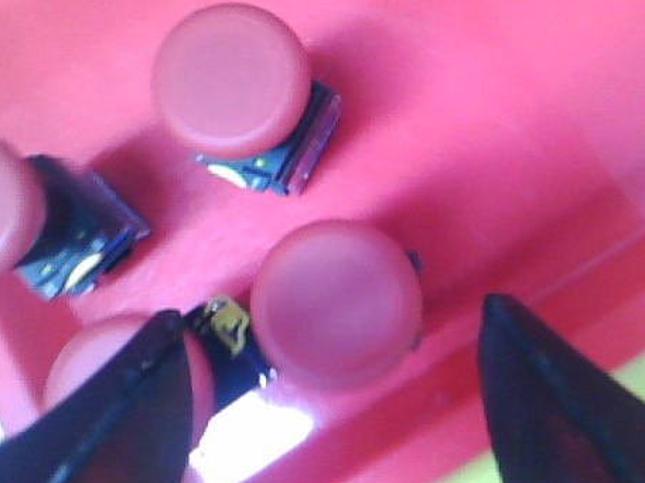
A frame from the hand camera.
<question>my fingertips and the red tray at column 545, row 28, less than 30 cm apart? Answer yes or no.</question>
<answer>yes</answer>
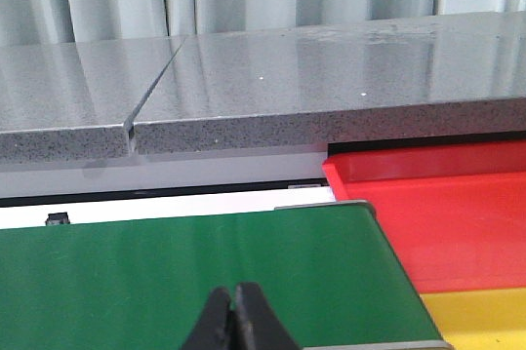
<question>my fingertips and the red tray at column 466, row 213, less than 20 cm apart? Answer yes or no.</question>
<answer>no</answer>
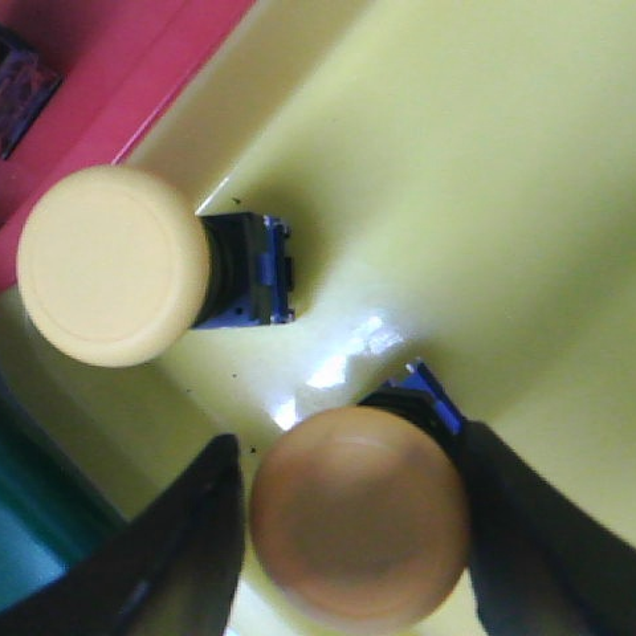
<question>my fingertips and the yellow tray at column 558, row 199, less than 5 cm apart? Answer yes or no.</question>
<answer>no</answer>
